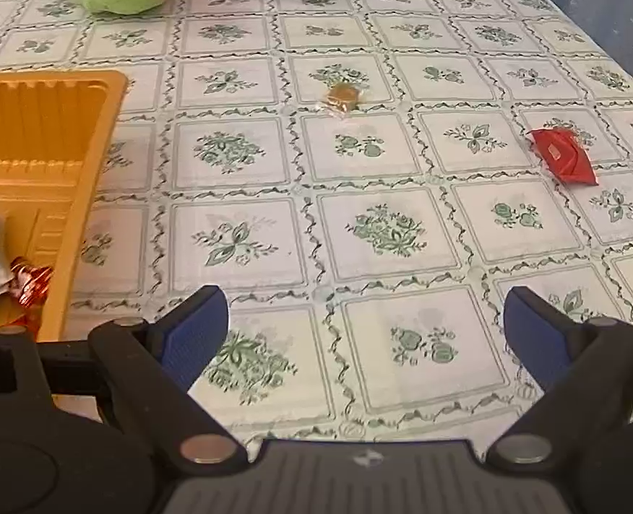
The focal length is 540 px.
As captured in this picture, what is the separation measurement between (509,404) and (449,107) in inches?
10.83

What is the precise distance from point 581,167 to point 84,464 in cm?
43.3

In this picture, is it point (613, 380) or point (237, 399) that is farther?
point (237, 399)

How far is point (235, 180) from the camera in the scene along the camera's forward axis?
0.385 m

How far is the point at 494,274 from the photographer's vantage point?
1.134 ft

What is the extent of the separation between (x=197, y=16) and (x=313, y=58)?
14.8 cm

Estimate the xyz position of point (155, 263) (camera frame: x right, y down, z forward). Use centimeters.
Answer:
(-10.2, 0.7, 33.5)

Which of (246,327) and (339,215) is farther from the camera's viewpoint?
(339,215)

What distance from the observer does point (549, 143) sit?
1.358 feet

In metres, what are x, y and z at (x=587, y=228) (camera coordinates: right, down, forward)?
(0.206, -0.016, 0.377)

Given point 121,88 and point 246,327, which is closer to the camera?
point 246,327

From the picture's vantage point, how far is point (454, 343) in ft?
1.026

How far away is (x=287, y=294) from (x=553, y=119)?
0.312 meters

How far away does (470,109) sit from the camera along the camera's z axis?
45.5 cm

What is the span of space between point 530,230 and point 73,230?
302 millimetres

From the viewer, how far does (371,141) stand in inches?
16.56

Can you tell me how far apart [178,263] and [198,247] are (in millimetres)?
19

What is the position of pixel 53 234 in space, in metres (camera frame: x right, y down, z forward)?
(-0.179, -0.009, 0.338)

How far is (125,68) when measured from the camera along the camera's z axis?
0.455 meters

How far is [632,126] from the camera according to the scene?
46.5 centimetres

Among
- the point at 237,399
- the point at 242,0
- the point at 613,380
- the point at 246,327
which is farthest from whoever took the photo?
the point at 242,0

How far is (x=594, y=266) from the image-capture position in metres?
0.354

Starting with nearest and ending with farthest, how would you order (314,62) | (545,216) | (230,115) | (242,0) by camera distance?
(545,216) → (230,115) → (314,62) → (242,0)
